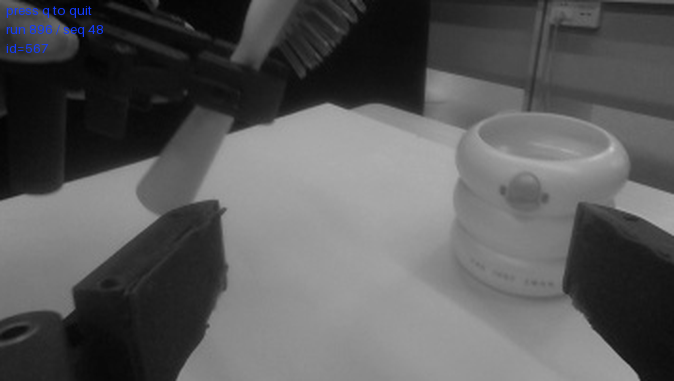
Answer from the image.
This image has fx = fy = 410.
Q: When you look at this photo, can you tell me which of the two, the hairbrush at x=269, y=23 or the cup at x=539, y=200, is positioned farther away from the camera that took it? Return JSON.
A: {"value": "cup"}
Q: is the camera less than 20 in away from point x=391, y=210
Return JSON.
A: {"value": true}
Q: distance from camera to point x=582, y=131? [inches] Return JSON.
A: {"value_in": 10.7}
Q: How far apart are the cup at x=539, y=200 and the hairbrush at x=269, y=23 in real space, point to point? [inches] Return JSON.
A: {"value_in": 6.6}
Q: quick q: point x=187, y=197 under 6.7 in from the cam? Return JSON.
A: {"value": false}
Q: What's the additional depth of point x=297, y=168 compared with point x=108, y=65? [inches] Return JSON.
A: {"value_in": 12.1}
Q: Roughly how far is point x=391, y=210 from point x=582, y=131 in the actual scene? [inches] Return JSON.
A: {"value_in": 6.7}
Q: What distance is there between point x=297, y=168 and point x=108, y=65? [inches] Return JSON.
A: {"value_in": 12.3}
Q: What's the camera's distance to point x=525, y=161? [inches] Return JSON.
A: {"value_in": 9.1}
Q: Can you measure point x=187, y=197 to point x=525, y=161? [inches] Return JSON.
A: {"value_in": 7.5}
